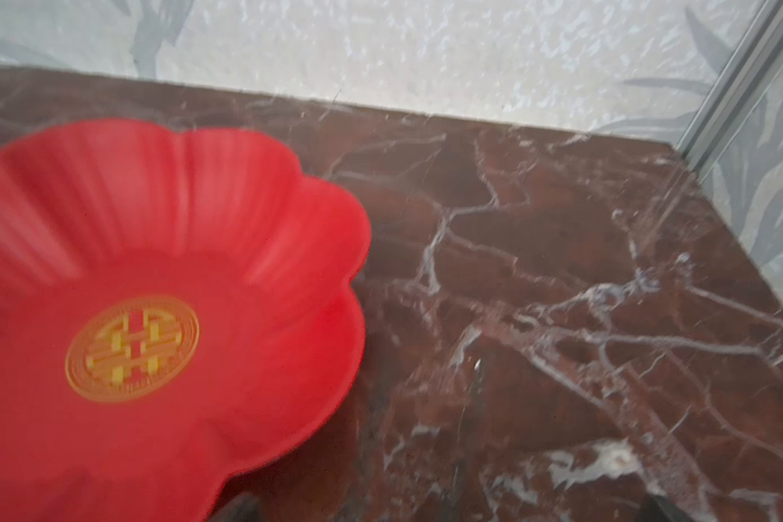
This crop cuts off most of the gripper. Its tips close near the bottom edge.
what's the side-to-side gap from the fingers to the red flower-shaped fruit bowl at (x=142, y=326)
In centimeters, please. Answer: left 16.4 cm
How far does the red flower-shaped fruit bowl lie from the point of view of this shot, in centimeters? Answer: 20.9 cm
